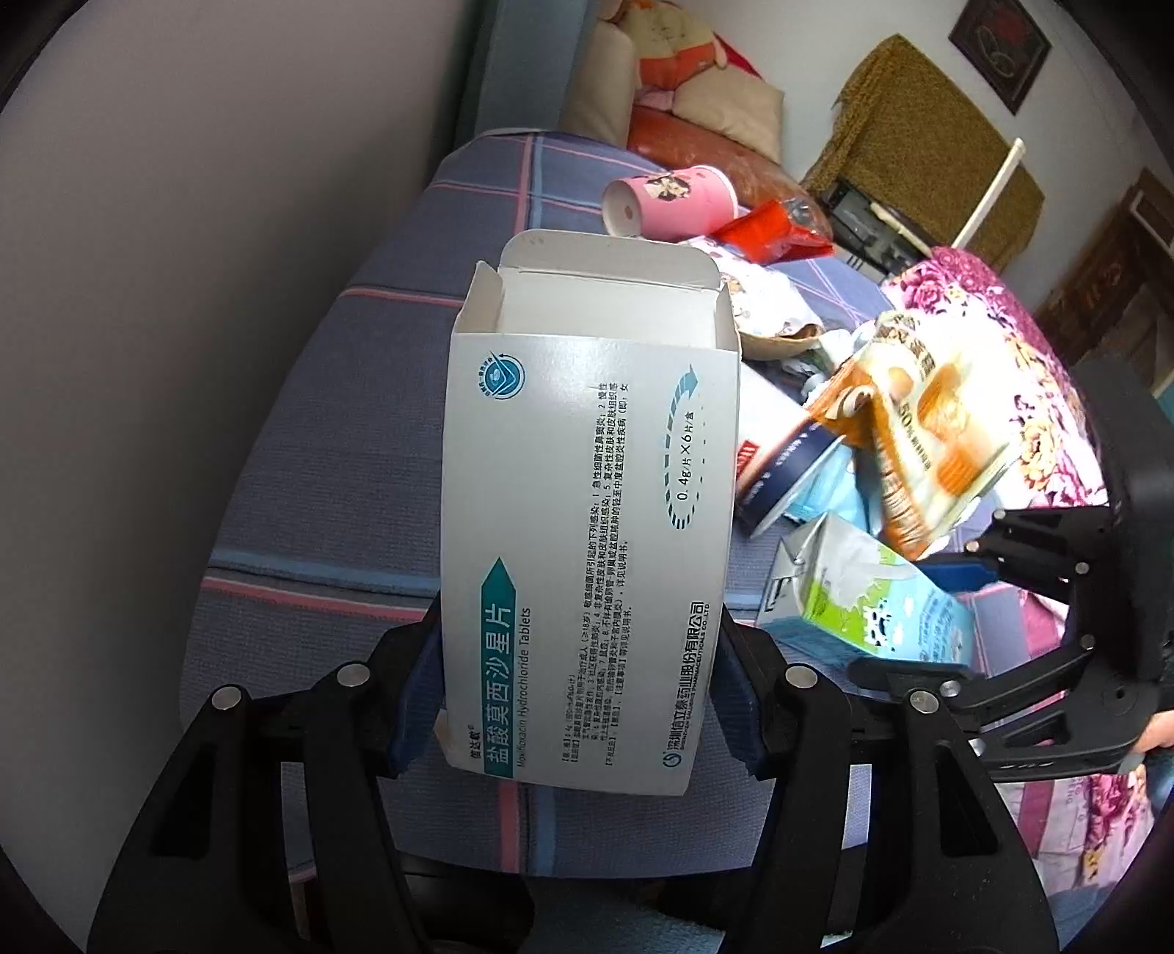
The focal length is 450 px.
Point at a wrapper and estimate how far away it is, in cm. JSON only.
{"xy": [924, 410], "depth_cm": 16.5}
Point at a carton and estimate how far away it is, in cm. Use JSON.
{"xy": [866, 595], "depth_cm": 14.9}
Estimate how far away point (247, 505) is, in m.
0.14
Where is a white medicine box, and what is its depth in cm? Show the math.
Position in the image: (587, 514)
Edge pixels: (440, 503), (731, 520)
Size in pixels = sqrt((731 - 440)**2 + (520 - 503)**2) = 291 px
Actual size ~ 5.9 cm
Depth = focal length * actual size / size in pixels = 450 * 5.9 / 291 = 9.1 cm
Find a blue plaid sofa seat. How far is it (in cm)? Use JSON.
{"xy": [308, 439], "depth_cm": 16.0}
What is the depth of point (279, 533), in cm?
13.8
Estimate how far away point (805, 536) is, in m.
0.16
